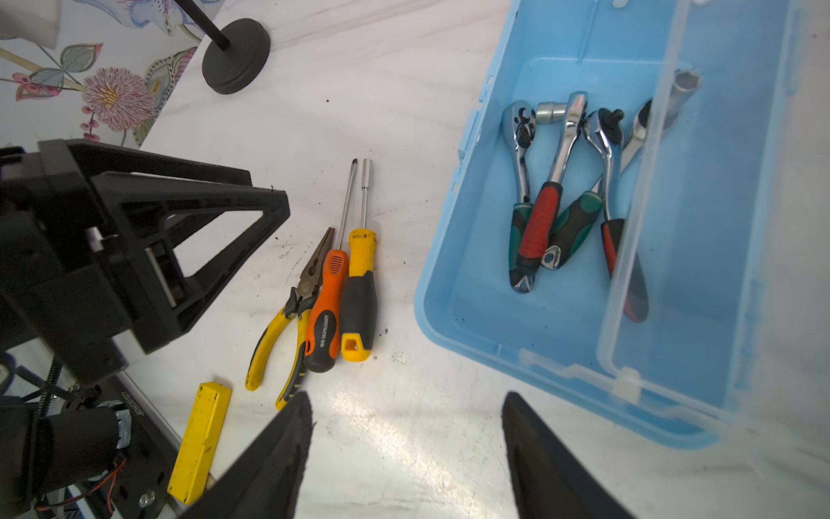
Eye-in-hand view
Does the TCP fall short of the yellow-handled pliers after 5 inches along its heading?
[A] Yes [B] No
A
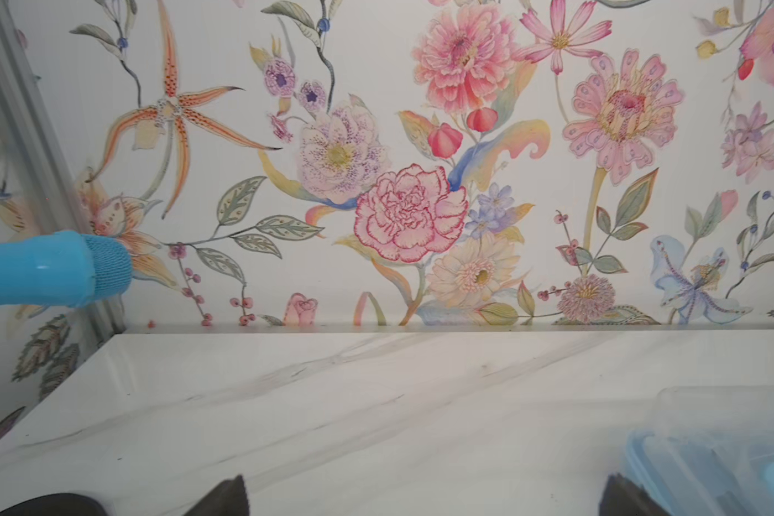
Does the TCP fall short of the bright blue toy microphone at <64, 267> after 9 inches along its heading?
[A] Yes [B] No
B
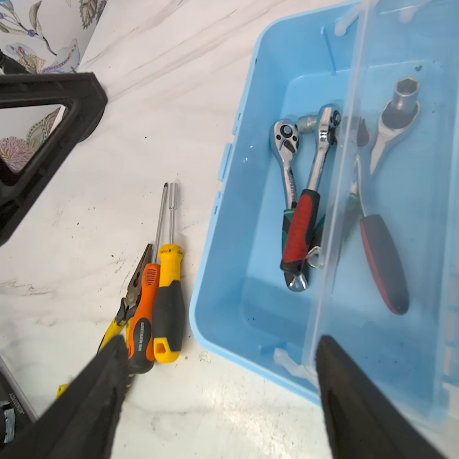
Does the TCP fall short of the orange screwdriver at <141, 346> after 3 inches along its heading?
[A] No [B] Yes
B
